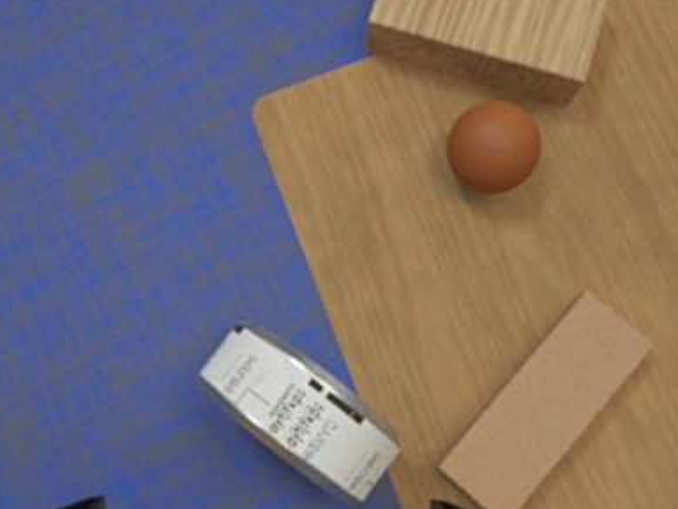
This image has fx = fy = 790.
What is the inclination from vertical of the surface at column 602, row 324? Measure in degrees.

90°

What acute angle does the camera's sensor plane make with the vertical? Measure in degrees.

76°

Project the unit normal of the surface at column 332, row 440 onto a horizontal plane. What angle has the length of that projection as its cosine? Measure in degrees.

64°

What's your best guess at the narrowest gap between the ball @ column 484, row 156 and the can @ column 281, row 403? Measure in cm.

11 centimeters

